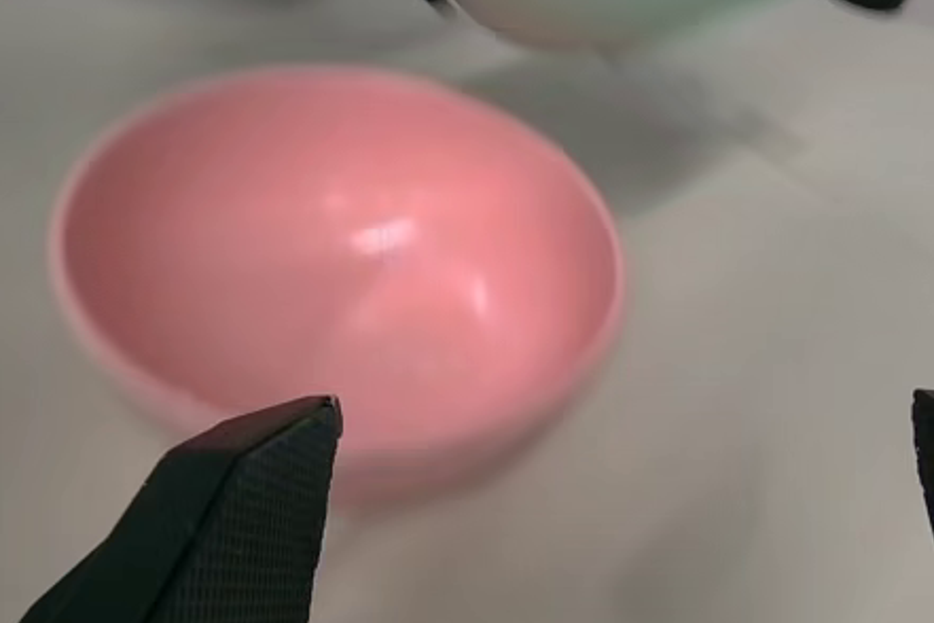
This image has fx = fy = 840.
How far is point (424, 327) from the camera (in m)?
0.25
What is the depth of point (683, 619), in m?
0.21
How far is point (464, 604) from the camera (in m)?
0.20
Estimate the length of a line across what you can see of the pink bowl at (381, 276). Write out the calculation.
Real size ~ 13.4 cm
Edges: (63, 198), (614, 333)
Size in pixels = sqrt((614 - 63)**2 + (333 - 198)**2) = 567 px
